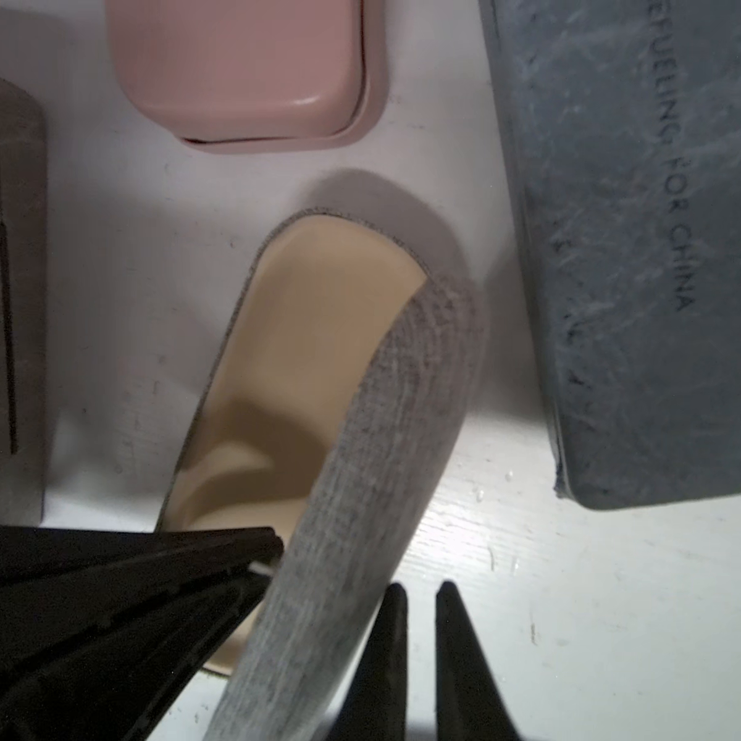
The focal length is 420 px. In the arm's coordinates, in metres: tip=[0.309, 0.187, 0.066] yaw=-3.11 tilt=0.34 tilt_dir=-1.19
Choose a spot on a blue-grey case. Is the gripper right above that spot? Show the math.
Blue-grey case: at (667, 256)
Spot straight below the gripper: (435, 493)
Gap right in the picture: about 0.057 m
Gap up in the picture: about 0.074 m
Picture right, in the arm's axes = (cos(yaw), sin(yaw)) = (cos(-3.11), sin(-3.11)) = (-1.000, -0.032)
Picture up, in the arm's axes = (-sin(yaw), cos(yaw)) = (0.032, -1.000)
Move = gap right * picture right + gap up * picture up = 0.057 * (-1.000, -0.032) + 0.074 * (0.032, -1.000) = (-0.055, -0.076) m
New position = tip + move = (0.309, 0.187) + (-0.055, -0.076) = (0.254, 0.111) m
Length of the move = sqrt((-0.055)^2 + (-0.076)^2) = 0.094 m
Lined up (within 0.02 m)? 0.094 >= 0.02, so no
